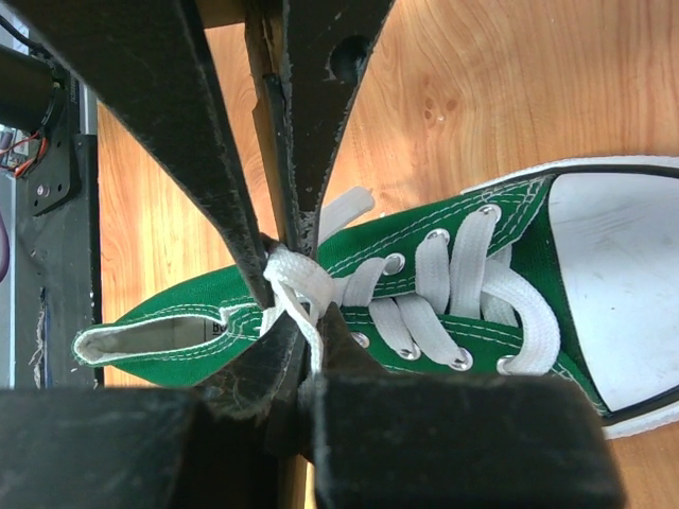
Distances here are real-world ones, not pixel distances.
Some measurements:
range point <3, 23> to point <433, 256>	0.53 meters
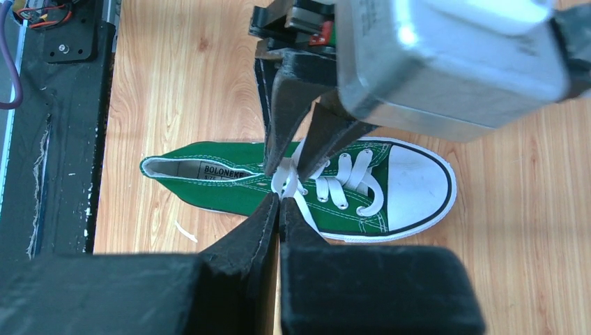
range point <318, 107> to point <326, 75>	0.09 meters
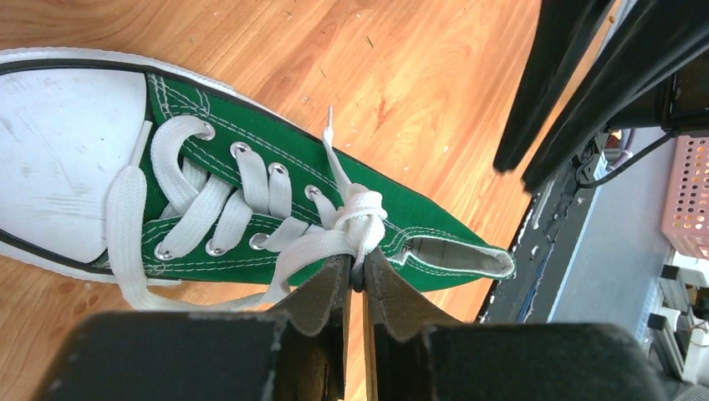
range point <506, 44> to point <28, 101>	0.34 meters
